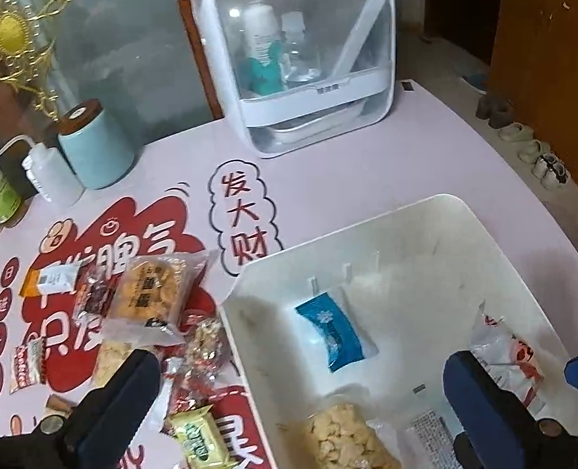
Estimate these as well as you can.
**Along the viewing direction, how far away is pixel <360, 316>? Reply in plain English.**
The depth is 33.1 cm.

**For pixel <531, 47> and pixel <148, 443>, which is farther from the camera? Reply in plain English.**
The more distant is pixel <531, 47>.

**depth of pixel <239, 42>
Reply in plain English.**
It's about 36.9 cm away.

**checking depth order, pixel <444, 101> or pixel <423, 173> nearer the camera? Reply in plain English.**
Pixel <423, 173> is closest.

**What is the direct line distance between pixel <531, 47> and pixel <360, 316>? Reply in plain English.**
Roughly 191.3 cm.

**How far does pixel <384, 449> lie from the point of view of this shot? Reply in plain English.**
Roughly 22.6 cm from the viewpoint.

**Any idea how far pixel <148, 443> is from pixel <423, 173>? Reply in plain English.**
Just about 48.0 cm.

